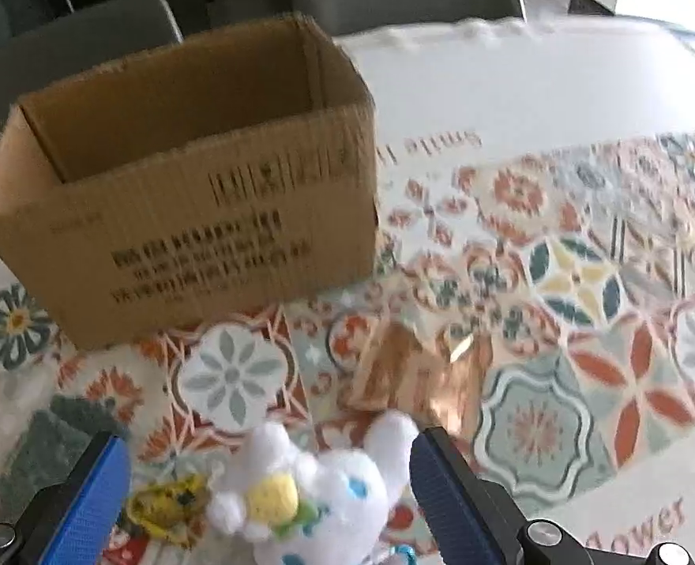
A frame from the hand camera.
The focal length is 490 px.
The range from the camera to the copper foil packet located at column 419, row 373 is 287 mm.
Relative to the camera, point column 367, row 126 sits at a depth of 250 mm.
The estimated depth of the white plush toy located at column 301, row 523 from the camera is 216 mm.
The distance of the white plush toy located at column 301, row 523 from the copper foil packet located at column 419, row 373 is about 114 mm.
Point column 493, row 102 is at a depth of 501 mm.
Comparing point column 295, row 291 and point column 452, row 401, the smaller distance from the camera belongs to point column 452, row 401.
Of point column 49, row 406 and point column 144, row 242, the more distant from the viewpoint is point column 49, row 406.
